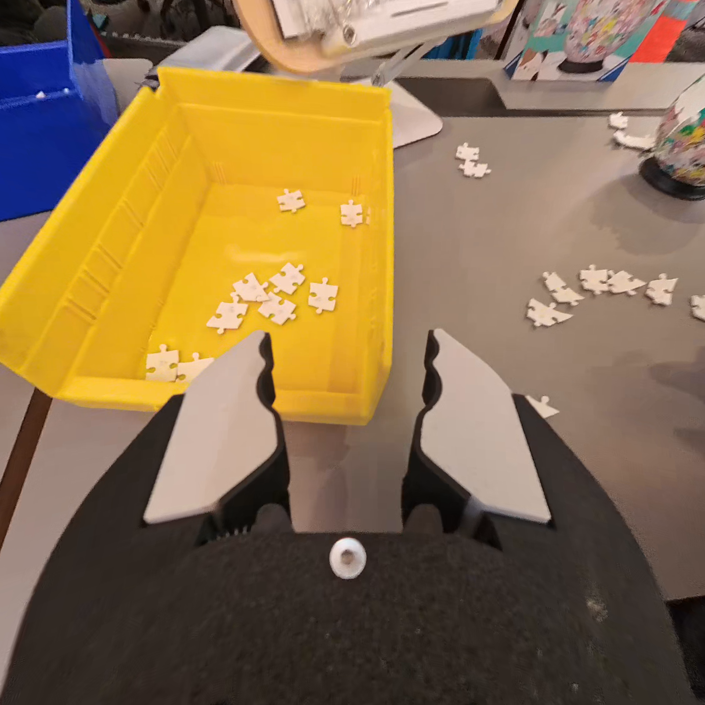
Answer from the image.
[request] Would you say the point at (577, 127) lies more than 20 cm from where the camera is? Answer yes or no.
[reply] yes
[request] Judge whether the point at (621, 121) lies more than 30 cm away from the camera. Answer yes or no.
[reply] yes
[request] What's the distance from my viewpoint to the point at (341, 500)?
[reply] 21.5 cm
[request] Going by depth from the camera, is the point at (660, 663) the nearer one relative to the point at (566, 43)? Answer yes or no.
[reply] yes
